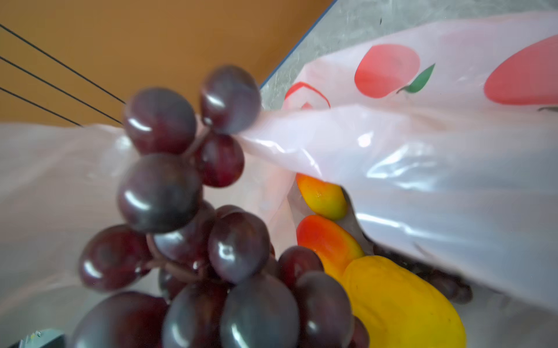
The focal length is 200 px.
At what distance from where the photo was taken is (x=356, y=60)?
19.8 cm

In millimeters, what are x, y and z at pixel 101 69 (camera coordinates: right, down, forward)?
(-273, -149, 312)

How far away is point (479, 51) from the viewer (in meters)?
0.157

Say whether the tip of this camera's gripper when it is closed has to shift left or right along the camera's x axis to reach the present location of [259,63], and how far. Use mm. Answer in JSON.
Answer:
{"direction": "left", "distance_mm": 27}

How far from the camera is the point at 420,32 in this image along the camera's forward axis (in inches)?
6.96

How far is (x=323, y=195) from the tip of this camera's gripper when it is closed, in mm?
126

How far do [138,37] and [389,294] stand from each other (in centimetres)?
44.1

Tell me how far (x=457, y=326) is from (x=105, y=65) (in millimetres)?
488

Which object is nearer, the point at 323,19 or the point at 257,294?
the point at 257,294

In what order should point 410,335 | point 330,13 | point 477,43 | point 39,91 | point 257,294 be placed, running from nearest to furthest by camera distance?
point 257,294
point 410,335
point 477,43
point 39,91
point 330,13

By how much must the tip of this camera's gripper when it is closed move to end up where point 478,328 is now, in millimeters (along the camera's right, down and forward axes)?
(160, 65, 56)

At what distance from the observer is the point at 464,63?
163 mm

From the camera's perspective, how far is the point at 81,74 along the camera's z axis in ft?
0.999

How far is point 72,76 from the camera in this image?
301mm

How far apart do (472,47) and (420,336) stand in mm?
203

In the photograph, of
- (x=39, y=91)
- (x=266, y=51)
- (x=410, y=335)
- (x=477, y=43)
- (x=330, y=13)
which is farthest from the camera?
(x=266, y=51)

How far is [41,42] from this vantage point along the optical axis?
10.50 inches

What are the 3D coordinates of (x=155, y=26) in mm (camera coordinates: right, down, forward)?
(-189, -217, 318)

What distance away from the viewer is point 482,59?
156 millimetres

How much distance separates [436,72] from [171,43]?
383 millimetres

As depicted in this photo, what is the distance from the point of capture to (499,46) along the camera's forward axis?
14.9cm

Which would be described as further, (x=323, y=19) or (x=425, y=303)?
(x=323, y=19)

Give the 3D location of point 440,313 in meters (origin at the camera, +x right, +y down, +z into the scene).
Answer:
(0.098, 0.079, 0.114)

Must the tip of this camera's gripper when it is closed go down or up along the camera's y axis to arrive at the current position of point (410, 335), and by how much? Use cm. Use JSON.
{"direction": "down", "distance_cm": 3.8}

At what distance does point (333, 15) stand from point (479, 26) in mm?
285

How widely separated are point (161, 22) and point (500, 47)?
417 mm

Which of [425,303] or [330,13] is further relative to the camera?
[330,13]
